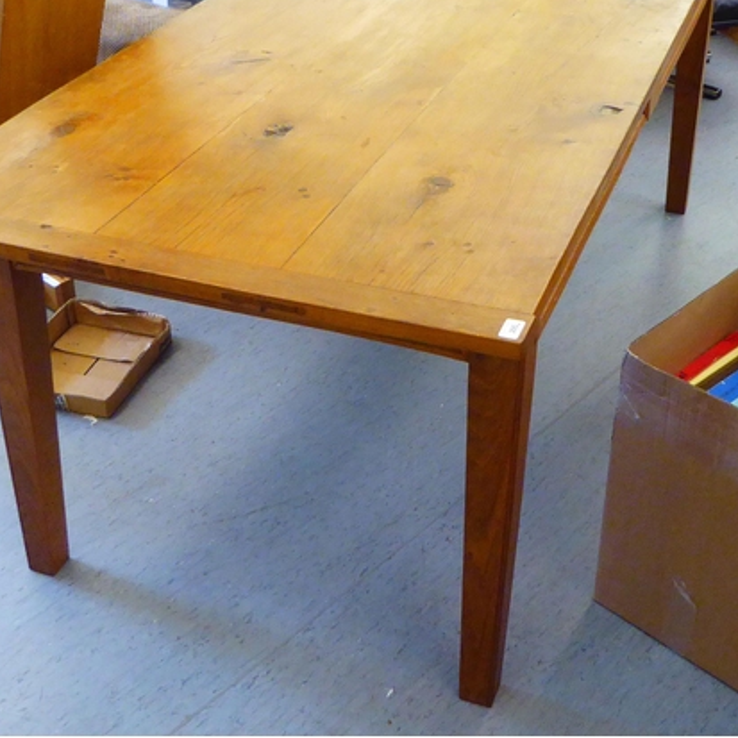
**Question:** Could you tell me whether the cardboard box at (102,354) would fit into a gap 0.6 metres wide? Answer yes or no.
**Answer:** yes

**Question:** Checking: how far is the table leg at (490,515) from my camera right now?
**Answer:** 3.03 metres

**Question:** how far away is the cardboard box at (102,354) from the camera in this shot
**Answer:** 4.04 metres

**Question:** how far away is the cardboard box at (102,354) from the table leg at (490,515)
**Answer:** 1.33 metres

